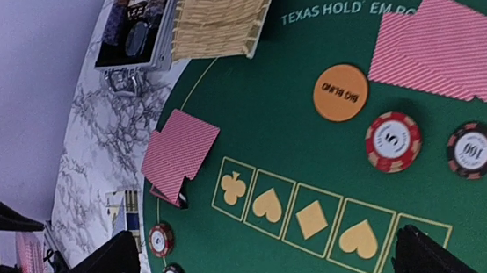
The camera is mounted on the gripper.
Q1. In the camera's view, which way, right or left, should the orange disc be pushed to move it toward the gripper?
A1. left

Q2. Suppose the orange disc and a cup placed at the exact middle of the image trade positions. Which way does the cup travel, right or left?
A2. right

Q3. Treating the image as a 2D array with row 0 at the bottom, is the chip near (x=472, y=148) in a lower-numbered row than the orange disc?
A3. yes

